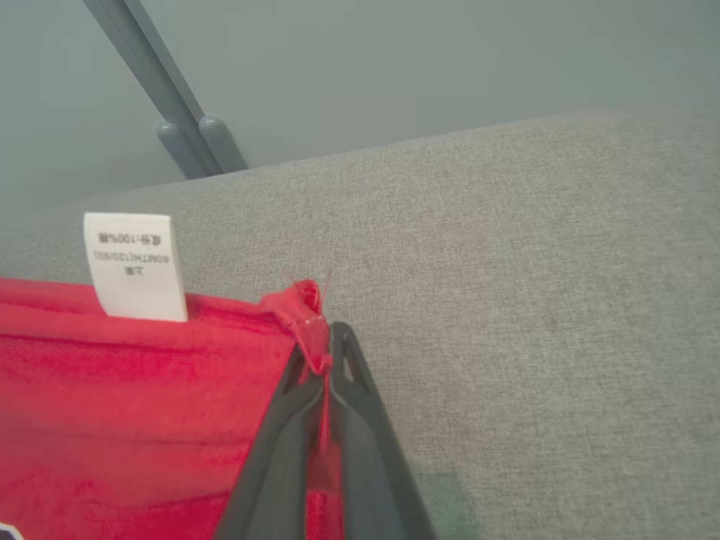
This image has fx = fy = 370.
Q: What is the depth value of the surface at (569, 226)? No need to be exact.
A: 0.20 metres.
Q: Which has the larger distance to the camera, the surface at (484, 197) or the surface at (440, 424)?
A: The surface at (484, 197).
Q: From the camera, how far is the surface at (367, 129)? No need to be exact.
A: 0.56 metres.
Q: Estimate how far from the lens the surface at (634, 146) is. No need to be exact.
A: 0.23 metres.
